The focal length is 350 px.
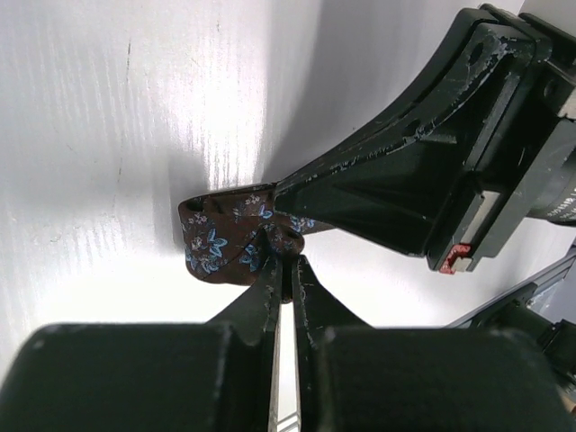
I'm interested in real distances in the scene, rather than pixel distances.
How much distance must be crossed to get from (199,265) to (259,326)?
0.09 meters

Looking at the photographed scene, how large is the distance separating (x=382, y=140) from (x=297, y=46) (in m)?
0.06

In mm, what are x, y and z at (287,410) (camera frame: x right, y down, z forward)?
(-2, 169, 305)

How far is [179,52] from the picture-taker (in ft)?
0.43

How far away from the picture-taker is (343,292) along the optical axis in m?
0.28

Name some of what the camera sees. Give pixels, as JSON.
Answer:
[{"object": "tie", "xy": [217, 245]}]

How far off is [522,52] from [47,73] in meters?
0.15

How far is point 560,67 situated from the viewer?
0.353 feet

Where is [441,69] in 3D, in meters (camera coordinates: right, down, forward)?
(0.062, -0.060, 0.142)

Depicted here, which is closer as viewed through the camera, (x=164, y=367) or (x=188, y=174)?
(x=164, y=367)

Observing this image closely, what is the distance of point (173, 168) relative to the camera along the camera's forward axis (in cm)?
14.9

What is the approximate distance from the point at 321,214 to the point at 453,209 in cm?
6.1

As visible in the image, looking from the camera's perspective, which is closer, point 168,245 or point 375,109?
point 168,245

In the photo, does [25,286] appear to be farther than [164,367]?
Yes

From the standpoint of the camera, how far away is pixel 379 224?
0.565 ft

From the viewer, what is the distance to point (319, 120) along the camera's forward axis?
186 millimetres

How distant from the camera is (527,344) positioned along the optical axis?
3.4cm

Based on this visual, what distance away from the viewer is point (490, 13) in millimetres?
134
